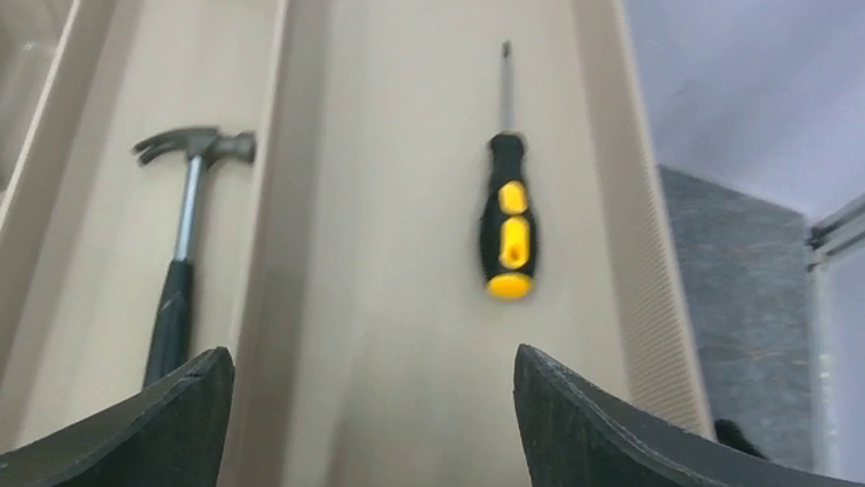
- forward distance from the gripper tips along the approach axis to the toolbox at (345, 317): 6.6 centimetres
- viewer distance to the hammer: 33.1 centimetres
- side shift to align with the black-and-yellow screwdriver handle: 5.5 centimetres to the right
